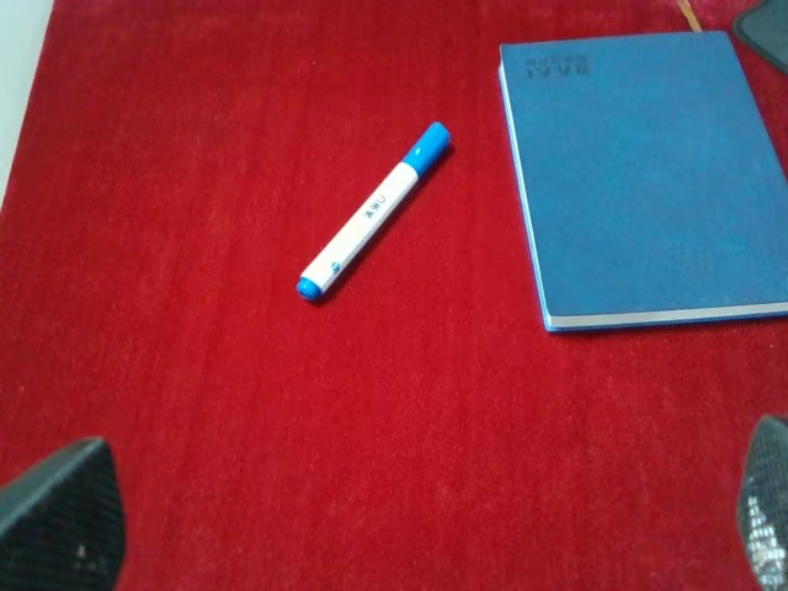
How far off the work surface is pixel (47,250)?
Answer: ~0.0cm
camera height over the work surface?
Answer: ~37.6cm
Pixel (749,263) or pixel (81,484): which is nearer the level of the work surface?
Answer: pixel (749,263)
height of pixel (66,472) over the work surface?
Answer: ~28.1cm
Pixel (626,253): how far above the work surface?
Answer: ~1.5cm
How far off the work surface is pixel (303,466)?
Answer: ~0.0cm
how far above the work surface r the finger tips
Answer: ~25.2cm
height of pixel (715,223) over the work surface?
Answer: ~1.7cm
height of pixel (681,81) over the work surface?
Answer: ~1.7cm
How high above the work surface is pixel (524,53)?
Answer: ~1.8cm
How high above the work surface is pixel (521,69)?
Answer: ~1.7cm
